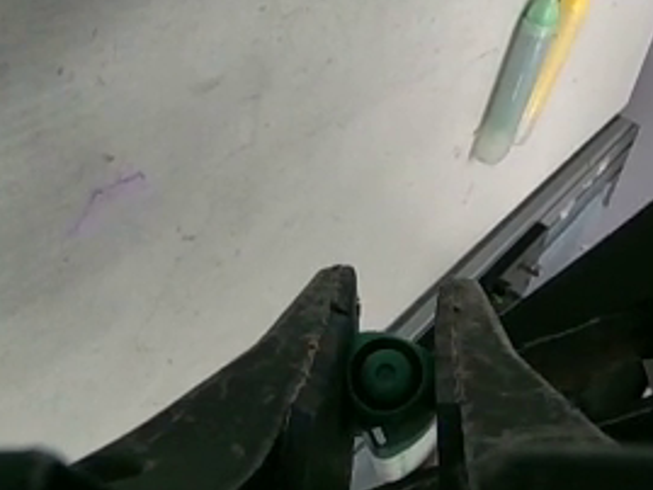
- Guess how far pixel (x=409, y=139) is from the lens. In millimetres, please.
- 407 millimetres.
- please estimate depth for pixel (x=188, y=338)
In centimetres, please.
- 33 centimetres.
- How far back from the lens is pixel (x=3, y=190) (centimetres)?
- 22 centimetres.
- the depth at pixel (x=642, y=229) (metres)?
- 0.16 metres.
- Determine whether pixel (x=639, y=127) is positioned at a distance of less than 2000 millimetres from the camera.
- Yes.
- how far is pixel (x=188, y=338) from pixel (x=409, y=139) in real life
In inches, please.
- 5 inches.
